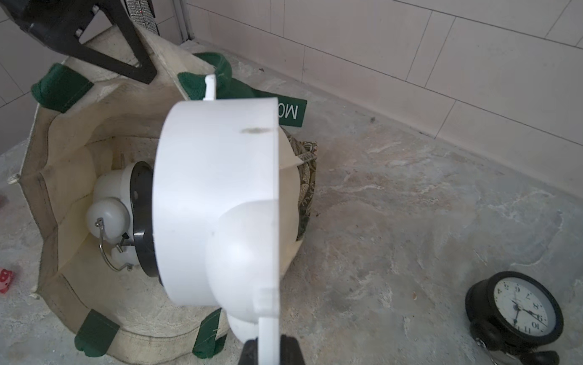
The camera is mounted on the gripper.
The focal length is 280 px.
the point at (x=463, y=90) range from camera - 54.2 cm
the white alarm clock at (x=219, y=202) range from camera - 8.9 cm
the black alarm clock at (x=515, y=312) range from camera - 36.3 cm
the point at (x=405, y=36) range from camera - 54.5 cm
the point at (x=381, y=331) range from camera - 37.9 cm
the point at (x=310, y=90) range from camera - 68.2 cm
